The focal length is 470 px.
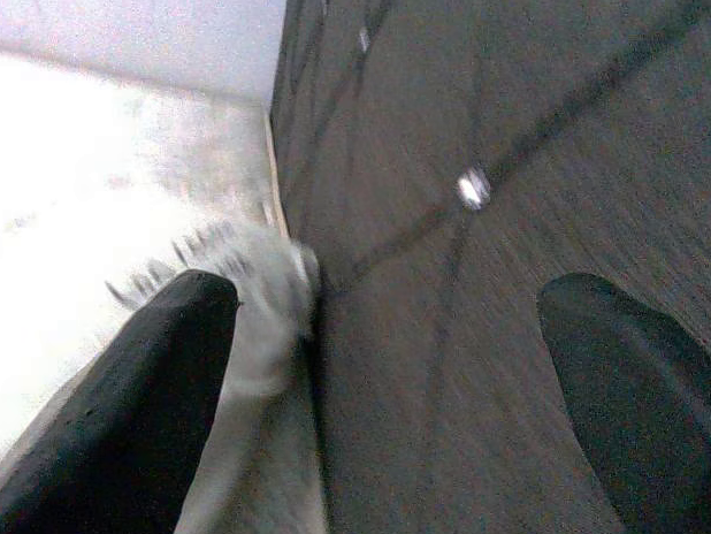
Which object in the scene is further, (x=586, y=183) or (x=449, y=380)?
(x=449, y=380)

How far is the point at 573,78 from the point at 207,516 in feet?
1.045

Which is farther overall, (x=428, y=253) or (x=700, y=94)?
(x=428, y=253)

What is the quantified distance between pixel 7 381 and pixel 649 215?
34.4 cm

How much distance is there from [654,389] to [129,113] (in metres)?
1.125

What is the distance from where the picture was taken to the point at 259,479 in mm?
419

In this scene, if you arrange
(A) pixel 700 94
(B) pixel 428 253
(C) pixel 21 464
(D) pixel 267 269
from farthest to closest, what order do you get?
(D) pixel 267 269
(B) pixel 428 253
(A) pixel 700 94
(C) pixel 21 464

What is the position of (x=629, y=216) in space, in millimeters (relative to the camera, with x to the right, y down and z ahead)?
(91, -17, 154)

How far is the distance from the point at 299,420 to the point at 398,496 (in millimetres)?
197

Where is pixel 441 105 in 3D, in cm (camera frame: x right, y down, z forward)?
(5.3, -10.0, 29.0)

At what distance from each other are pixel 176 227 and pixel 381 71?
243mm

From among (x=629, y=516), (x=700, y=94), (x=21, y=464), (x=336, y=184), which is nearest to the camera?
(x=21, y=464)

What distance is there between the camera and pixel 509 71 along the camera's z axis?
0.226 m

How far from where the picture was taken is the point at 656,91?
5.89 inches

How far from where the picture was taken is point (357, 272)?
0.432 meters

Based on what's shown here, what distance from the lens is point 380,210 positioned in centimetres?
38.7

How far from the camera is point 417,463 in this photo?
0.285 metres

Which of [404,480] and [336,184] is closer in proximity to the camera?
[404,480]

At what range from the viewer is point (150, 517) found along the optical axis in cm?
6.7

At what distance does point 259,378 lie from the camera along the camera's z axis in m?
0.385

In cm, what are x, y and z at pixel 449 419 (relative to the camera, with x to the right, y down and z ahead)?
(5.1, 8.3, 25.6)

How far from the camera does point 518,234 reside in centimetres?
21.2

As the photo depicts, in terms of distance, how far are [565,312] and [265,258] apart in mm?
402
